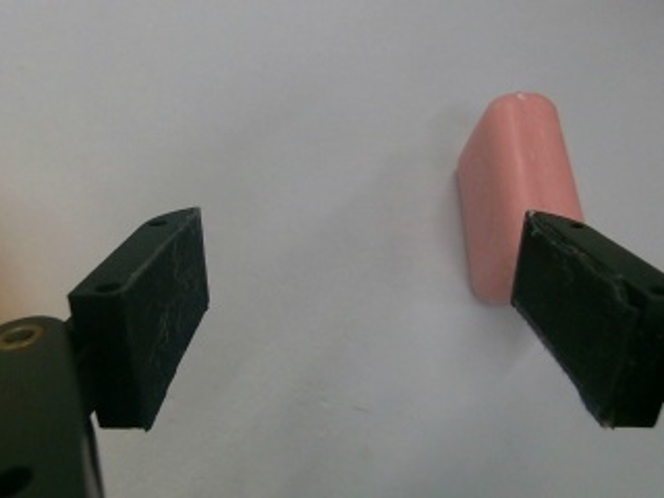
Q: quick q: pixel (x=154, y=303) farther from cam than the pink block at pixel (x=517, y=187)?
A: No
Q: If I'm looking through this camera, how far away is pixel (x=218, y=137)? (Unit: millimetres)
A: 233 mm
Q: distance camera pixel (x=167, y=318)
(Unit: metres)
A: 0.088 m
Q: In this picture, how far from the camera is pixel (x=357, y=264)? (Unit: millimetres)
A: 208 mm
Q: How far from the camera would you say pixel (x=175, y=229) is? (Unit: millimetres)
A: 94 mm
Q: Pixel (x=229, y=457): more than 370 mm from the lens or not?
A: No
